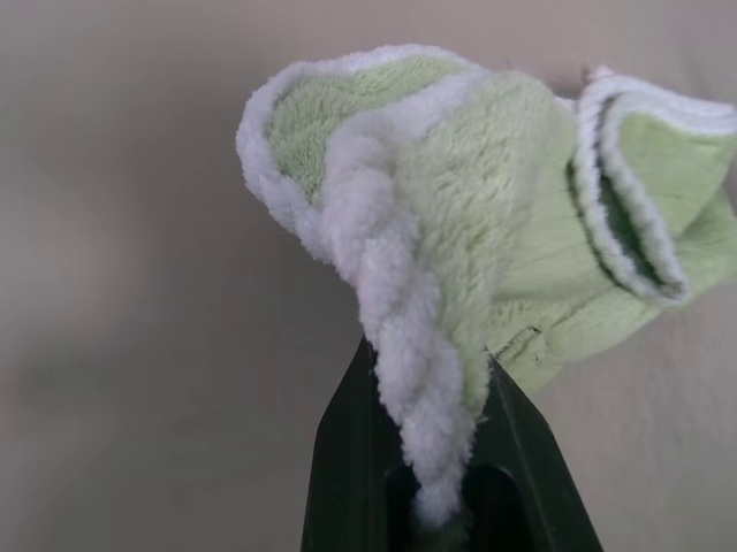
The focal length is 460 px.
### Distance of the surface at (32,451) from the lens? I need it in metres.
It's 0.088m away.

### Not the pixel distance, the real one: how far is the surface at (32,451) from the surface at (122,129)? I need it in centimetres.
7.2cm or so.

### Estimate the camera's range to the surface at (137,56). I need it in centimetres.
The camera is 11.2cm from the surface at (137,56).

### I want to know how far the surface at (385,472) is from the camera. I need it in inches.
It's roughly 2.2in from the lens.

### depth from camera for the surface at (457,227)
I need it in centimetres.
It's roughly 6.8cm from the lens.

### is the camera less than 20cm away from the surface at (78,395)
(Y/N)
Y

